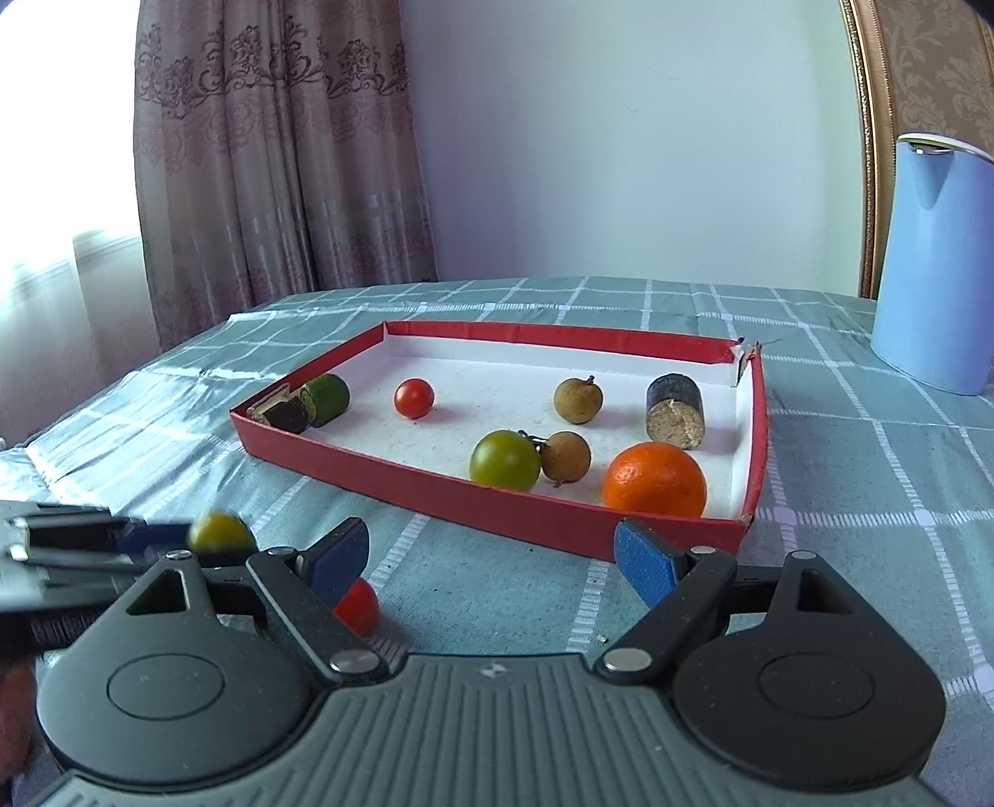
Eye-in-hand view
How much jaw opening does the brown longan require? Reply in plain English. -> Somewhere near 2.6 centimeters.
Give me the range from the camera to the brown longan. Reply in plain English. -> Maybe 22.7 centimeters.
